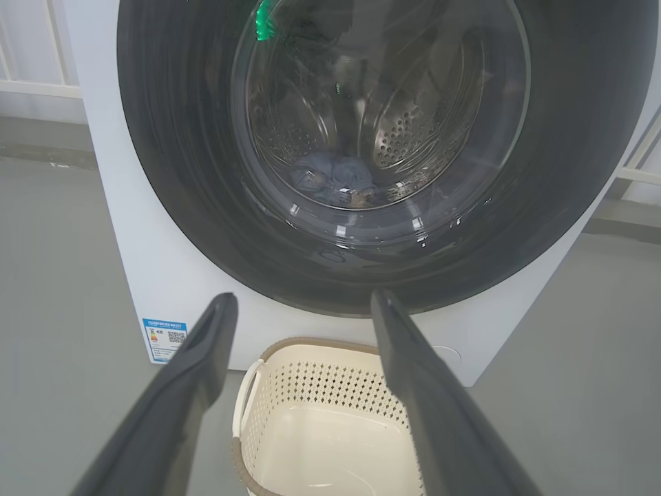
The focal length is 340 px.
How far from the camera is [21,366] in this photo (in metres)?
0.533

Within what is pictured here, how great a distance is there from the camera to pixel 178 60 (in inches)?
11.32

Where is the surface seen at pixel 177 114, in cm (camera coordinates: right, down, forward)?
(-14.5, -12.7, 30.9)

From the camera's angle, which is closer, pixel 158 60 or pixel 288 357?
pixel 158 60

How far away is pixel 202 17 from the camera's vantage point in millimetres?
276

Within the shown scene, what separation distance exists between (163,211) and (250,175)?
0.115 m

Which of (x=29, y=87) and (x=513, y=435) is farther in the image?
(x=29, y=87)

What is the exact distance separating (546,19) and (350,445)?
58.3 centimetres

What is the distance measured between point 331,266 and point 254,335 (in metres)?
0.204

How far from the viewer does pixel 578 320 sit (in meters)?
0.827

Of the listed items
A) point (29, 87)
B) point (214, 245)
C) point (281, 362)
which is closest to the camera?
point (214, 245)

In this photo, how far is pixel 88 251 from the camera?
770 mm

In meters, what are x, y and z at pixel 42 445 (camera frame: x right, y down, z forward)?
(-0.409, 0.282, 0.448)

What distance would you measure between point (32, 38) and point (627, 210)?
2.077 meters

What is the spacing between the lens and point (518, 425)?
23.12 inches

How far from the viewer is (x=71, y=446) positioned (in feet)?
1.496

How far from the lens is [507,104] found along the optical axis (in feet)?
1.081

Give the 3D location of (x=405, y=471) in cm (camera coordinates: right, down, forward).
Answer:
(11.3, 33.5, 51.3)

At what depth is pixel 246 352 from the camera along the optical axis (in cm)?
55.0

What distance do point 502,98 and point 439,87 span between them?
0.200ft

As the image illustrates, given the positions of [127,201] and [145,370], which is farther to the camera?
[145,370]

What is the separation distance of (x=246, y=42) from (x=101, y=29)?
13.3 cm

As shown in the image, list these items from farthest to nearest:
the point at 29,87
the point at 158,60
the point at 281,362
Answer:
the point at 29,87 → the point at 281,362 → the point at 158,60
